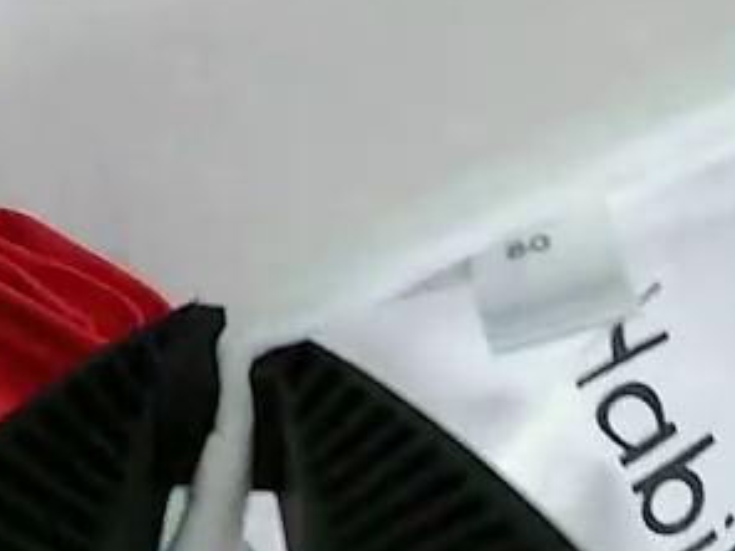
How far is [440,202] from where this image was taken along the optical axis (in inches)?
8.74

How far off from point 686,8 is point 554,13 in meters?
0.024

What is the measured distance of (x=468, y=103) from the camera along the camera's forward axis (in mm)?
219

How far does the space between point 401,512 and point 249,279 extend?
0.130m

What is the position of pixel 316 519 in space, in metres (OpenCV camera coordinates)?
(-0.005, 0.022, 0.102)

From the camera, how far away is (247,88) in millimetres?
222

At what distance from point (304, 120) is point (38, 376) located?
2.83 inches

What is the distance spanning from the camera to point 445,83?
21.9cm

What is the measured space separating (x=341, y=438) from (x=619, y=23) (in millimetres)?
133

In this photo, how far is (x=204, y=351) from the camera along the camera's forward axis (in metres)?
0.126

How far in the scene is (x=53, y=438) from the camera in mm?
107

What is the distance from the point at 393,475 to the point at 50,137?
0.146 metres

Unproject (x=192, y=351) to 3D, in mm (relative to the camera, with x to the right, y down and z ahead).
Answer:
(-20, 8, 125)

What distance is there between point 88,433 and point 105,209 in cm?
12.5

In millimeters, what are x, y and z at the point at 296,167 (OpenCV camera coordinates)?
(-14, -22, 223)

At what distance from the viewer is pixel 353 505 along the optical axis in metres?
0.103

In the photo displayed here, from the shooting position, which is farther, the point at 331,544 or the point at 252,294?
the point at 252,294

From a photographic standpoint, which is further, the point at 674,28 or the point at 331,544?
the point at 674,28

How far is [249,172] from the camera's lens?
224 millimetres

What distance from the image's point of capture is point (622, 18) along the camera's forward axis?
216 mm
